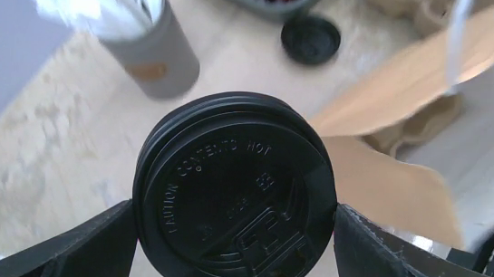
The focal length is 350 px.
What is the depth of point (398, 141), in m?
0.475
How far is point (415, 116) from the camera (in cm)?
47.1
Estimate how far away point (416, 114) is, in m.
0.471
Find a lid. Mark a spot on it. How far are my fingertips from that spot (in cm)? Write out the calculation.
Where the fingertips would meet: at (234, 210), depth ≈ 14.8 cm
Lid: at (235, 199), depth ≈ 14.2 cm
Ahead = object depth - fingertip depth = 14.2 - 14.8 = -0.6 cm
Right of the fingertips ≈ 0.1 cm
Down from the fingertips ≈ -0.5 cm
Total distance = sqrt(ahead^2 + right^2 + down^2) = sqrt((-0.6)^2 + 0.1^2 + (-0.5)^2) = 0.8 cm
